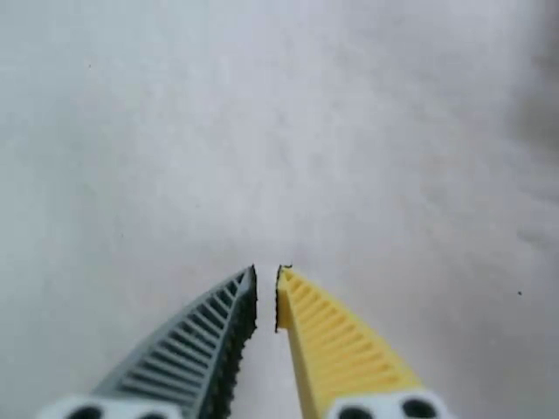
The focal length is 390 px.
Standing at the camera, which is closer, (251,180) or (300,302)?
(300,302)

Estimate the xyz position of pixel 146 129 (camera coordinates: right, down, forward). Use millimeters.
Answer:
(-68, -43, 204)

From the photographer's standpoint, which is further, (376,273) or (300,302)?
(376,273)

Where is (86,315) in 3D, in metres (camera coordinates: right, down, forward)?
(-0.085, 0.045, 0.176)

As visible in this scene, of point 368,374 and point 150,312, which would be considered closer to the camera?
point 368,374

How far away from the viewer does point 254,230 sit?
0.18m

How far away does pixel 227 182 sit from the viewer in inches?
7.50

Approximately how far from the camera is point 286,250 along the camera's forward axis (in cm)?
17.7

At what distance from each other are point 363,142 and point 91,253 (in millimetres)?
139

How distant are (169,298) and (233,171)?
6.6cm

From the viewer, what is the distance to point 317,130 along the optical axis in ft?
0.64

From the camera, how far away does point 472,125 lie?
7.45 inches

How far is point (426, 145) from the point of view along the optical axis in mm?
188

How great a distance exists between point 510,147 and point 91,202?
0.20m

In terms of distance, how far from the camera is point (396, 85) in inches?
7.85

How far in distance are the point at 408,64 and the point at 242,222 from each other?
11.7cm

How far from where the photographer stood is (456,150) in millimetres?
186

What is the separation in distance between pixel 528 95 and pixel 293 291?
16.0 cm

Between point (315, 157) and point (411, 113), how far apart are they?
0.05 metres

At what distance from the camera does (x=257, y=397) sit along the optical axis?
15.8 cm

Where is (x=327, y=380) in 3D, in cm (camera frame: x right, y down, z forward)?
(1.1, 3.7, 8.7)
